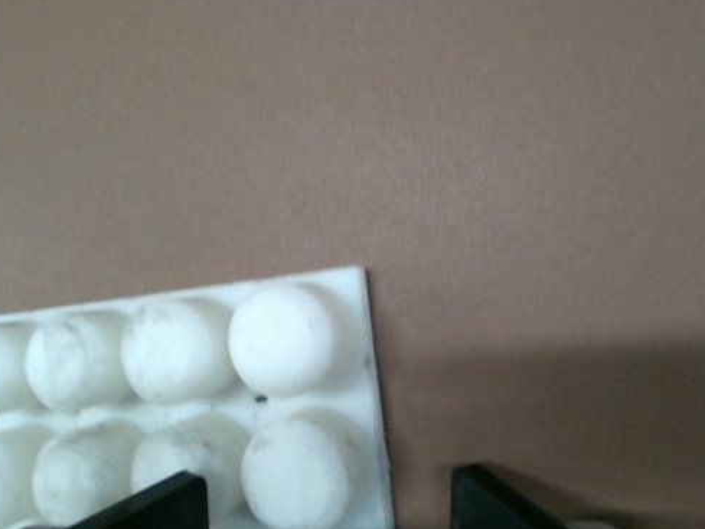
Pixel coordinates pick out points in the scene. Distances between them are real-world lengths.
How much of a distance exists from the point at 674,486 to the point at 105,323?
0.151 m

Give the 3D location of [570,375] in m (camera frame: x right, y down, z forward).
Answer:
(0.052, 0.026, 0.131)

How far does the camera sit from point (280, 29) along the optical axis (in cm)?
16.3

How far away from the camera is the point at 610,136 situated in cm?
12.9

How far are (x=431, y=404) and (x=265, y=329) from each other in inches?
1.82

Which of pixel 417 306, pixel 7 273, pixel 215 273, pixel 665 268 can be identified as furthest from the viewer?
pixel 7 273

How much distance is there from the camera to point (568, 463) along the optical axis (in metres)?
0.130

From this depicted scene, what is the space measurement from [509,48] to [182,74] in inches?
3.93

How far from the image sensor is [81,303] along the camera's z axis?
0.184m

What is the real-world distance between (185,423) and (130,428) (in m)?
0.020

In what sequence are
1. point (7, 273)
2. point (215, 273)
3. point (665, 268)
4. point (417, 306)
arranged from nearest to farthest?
1. point (665, 268)
2. point (417, 306)
3. point (215, 273)
4. point (7, 273)

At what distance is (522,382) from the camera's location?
0.442 feet

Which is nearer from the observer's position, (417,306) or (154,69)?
(417,306)

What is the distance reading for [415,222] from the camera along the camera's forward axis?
14.6 cm

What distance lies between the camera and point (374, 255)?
150 mm

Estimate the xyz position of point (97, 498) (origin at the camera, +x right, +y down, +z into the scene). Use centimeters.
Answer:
(-6.7, 6.1, 14.9)

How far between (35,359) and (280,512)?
0.268 feet

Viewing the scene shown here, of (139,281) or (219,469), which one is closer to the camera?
(219,469)

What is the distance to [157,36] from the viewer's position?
17.8 centimetres

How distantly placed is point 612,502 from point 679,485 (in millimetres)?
15

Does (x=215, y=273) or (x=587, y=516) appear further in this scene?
(x=215, y=273)

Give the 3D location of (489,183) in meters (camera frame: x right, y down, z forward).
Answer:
(0.035, -0.020, 0.139)

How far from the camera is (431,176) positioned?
145 millimetres
